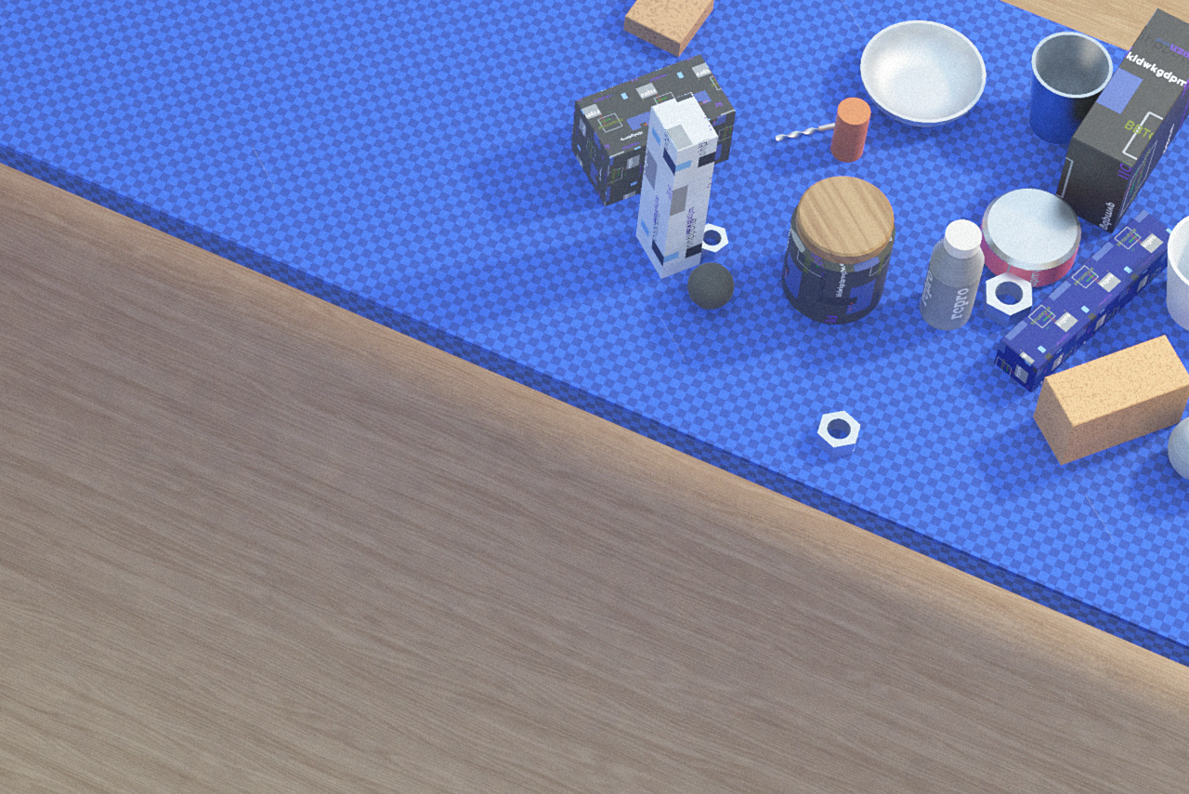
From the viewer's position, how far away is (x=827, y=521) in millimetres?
3861

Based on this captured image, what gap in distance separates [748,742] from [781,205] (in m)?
0.65

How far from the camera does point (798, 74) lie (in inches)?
133.60

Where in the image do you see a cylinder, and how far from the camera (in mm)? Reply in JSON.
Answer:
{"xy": [850, 129], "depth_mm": 3305}

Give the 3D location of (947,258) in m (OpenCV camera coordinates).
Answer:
(0.292, -0.115, 3.188)

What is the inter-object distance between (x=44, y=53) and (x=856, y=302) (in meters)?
0.75

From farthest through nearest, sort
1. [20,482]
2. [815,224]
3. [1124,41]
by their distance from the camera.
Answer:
[1124,41], [20,482], [815,224]

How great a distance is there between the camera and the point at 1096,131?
3.25 metres

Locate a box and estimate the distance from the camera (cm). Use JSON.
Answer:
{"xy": [676, 184], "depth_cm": 315.4}

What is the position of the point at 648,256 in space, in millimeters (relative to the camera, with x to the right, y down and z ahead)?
(46, -120, 3281)

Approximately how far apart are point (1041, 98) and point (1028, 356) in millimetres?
251

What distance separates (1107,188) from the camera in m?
3.28

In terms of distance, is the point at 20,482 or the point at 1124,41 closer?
the point at 20,482

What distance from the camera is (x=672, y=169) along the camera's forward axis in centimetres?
314.2

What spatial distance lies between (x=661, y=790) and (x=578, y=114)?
2.451 ft

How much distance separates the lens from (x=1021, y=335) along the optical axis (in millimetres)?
3218

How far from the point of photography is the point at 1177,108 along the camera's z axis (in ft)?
10.85

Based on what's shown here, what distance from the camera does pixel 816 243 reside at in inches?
124.89

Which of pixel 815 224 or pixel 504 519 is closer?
pixel 815 224
